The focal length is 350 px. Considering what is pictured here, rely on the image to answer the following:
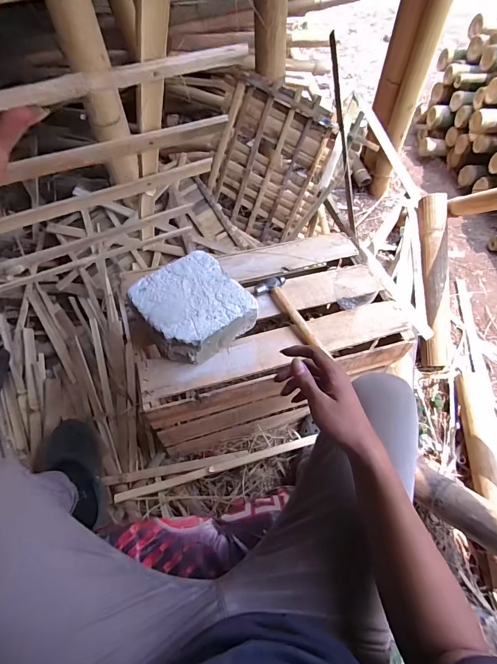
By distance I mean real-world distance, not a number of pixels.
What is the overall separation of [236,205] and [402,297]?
753 mm

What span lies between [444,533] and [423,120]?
5.984 ft

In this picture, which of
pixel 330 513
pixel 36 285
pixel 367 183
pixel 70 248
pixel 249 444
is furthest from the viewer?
pixel 367 183

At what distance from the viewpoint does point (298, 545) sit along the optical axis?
47.4 cm

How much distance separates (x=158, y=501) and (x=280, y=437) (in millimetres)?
345

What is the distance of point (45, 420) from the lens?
3.144 feet

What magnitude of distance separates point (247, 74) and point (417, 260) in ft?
2.657

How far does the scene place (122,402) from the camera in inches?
37.73

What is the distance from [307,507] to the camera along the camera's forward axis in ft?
1.606

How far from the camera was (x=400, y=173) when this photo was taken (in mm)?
1151

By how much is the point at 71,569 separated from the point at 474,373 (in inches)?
44.75

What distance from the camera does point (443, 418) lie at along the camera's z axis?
1002 millimetres

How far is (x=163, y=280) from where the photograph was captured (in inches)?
27.99

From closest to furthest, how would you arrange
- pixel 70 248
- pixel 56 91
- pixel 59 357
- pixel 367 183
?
pixel 56 91
pixel 70 248
pixel 59 357
pixel 367 183

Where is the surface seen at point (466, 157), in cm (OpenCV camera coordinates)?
(95.8, -76.7, 151.7)

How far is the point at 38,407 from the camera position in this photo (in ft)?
3.196

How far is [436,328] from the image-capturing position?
3.367 feet

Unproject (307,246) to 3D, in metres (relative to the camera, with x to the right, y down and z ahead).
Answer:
(0.153, -0.222, 0.907)

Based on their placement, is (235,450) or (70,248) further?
(235,450)

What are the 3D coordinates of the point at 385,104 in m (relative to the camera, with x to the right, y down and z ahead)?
(0.493, -0.818, 1.253)

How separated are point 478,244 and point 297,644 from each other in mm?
1533

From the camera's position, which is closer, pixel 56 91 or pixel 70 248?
pixel 56 91
